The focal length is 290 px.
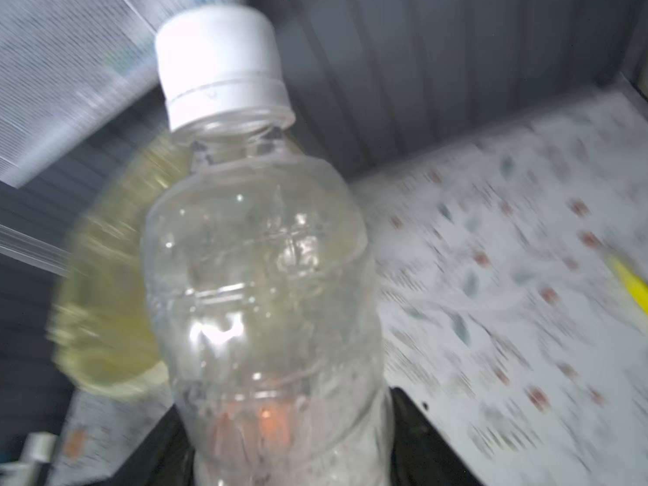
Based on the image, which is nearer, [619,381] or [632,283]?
[619,381]

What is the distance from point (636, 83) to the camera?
0.443 metres

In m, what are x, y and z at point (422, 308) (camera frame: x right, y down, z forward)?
(0.133, 0.084, 0.423)

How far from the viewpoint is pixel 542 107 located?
1.564 ft

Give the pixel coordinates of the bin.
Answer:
[105,297]

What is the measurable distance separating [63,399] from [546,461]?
952 mm

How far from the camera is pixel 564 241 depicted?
387 millimetres

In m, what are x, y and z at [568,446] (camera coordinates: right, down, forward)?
(0.233, 0.183, 0.313)

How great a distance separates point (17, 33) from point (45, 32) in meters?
0.033

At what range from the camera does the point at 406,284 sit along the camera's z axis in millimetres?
446

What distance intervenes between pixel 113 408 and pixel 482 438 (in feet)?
2.256

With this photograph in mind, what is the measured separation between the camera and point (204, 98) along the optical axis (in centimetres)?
6.5

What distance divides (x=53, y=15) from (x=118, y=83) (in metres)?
0.072

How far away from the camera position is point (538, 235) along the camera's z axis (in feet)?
1.318

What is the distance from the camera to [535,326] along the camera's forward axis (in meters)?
0.362

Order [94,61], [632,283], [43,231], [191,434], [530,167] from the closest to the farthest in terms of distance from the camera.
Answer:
1. [191,434]
2. [94,61]
3. [632,283]
4. [530,167]
5. [43,231]

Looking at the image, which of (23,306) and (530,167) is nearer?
(530,167)

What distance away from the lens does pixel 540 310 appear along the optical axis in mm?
368
